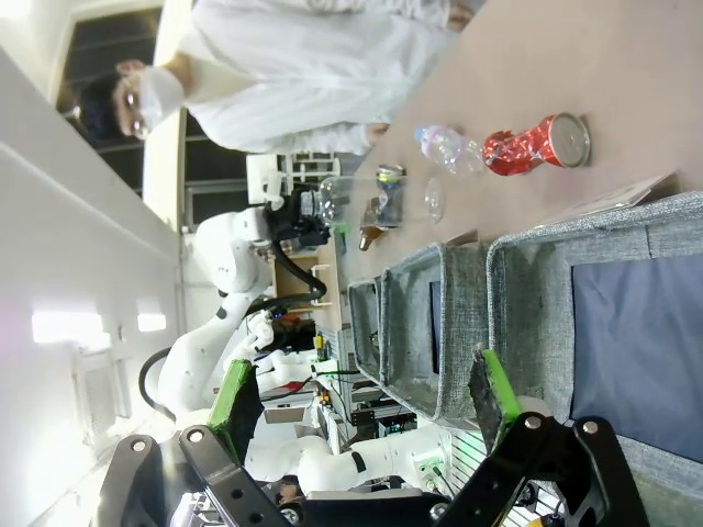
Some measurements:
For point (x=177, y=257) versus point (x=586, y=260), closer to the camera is point (x=586, y=260).
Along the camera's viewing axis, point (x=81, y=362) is 2.33 m out.
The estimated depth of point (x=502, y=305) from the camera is 0.38 m.
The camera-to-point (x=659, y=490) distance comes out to 0.23 m.
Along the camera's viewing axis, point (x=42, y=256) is 1.97 m out.
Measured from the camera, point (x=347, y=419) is 2.35 m away.
